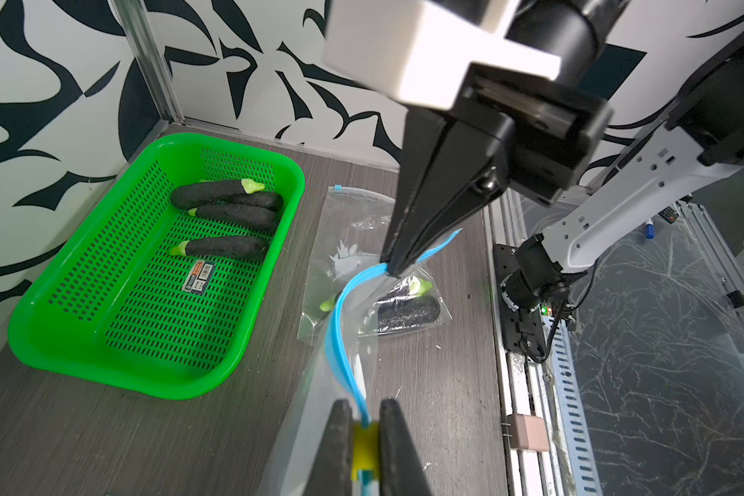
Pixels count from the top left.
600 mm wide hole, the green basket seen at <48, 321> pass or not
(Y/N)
Y.
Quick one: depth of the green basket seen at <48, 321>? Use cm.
About 37.4 cm from the camera.
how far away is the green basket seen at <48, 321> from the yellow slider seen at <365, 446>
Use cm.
Estimated: 47.6 cm.
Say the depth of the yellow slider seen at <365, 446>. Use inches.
It's 3.2 in away.
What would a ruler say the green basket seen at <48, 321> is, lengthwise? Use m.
Roughly 0.375 m at its longest.
